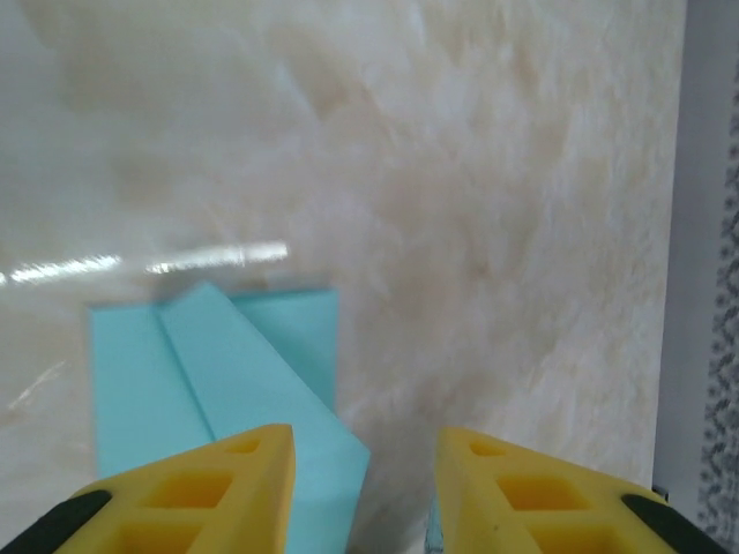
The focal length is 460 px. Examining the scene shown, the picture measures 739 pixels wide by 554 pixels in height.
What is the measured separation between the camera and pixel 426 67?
22.5 centimetres

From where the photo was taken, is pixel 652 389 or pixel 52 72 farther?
pixel 652 389

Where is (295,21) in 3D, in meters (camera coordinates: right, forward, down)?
(-0.026, 0.174, -0.100)

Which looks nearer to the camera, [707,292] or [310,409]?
[310,409]

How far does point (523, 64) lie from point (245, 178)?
21.0 centimetres

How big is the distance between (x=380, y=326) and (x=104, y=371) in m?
0.121

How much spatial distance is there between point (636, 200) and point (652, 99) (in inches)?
4.04

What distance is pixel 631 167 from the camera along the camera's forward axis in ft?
1.396

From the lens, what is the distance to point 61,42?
126 millimetres

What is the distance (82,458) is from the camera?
0.464 feet

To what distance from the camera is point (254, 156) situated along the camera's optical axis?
16.9 centimetres

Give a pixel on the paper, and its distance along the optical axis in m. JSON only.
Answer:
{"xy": [232, 369], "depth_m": 0.171}

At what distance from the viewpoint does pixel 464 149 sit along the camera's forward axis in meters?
0.253

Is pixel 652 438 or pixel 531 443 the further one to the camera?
pixel 652 438

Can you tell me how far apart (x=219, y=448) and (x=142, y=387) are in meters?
0.088

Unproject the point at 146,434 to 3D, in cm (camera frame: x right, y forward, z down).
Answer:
(-7.4, 15.4, 5.2)

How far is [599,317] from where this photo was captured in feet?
1.345

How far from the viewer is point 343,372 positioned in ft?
0.690
